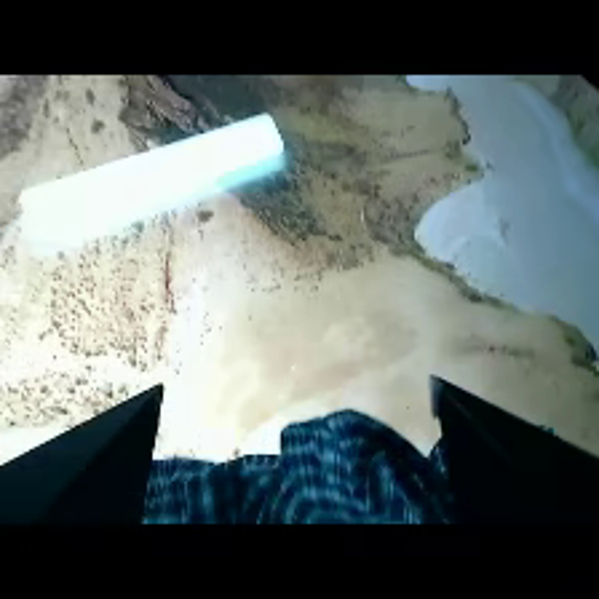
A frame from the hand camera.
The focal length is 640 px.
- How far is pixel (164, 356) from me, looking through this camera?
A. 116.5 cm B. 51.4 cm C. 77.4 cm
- B.
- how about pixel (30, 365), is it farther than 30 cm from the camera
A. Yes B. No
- A.
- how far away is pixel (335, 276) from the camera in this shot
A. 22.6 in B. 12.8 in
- A.
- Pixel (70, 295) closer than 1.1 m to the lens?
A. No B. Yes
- B.
